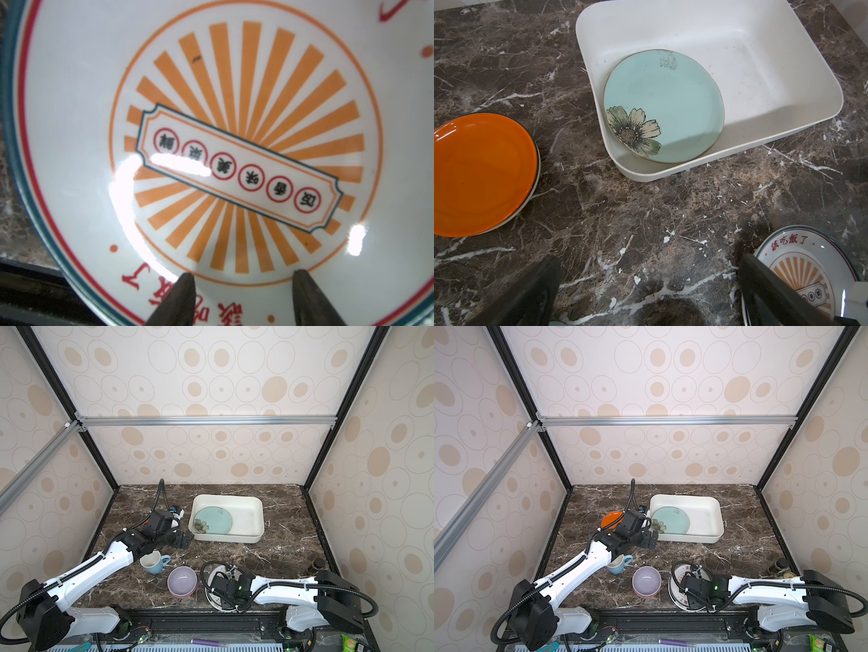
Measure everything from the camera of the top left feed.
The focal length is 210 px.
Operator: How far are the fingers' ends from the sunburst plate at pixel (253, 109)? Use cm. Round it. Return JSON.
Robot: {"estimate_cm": 7}
